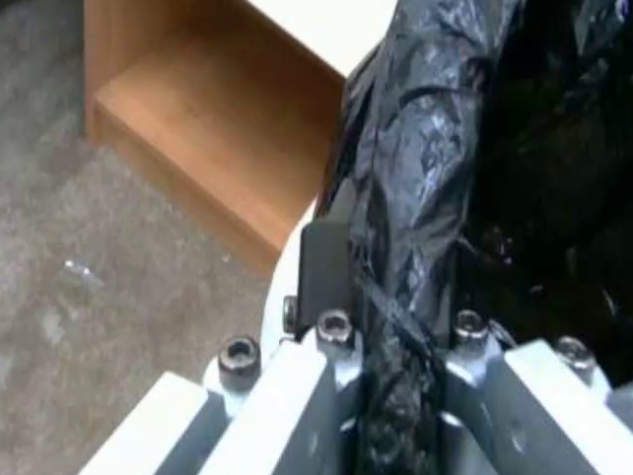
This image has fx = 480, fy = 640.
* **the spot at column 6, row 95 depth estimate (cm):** 65
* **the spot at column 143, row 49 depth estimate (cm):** 65
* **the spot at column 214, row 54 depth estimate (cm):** 71
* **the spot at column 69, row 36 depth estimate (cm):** 73
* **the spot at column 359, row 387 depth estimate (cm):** 9
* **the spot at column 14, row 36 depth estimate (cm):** 70
